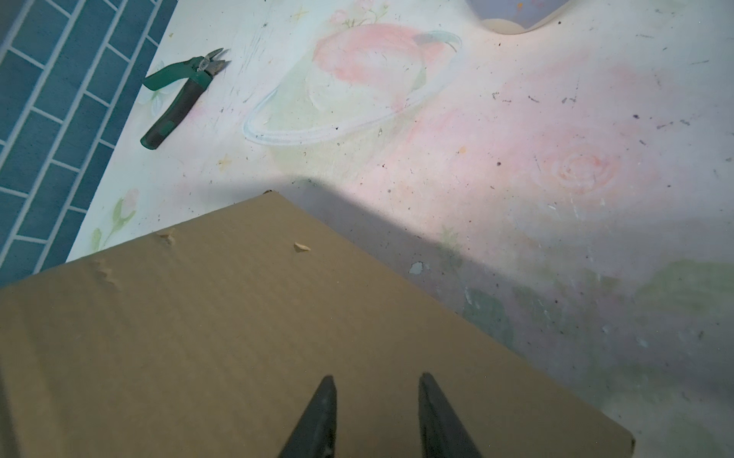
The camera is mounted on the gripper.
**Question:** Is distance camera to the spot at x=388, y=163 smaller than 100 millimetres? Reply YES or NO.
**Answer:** NO

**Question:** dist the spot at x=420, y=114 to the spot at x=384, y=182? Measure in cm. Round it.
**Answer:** Approx. 7 centimetres

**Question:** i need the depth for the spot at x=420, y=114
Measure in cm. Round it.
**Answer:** Approx. 26 centimetres

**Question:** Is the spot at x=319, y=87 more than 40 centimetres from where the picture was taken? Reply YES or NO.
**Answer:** NO

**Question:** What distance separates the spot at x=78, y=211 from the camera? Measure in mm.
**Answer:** Approx. 478 millimetres

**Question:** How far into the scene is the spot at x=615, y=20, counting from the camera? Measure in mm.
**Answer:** Approx. 214 millimetres

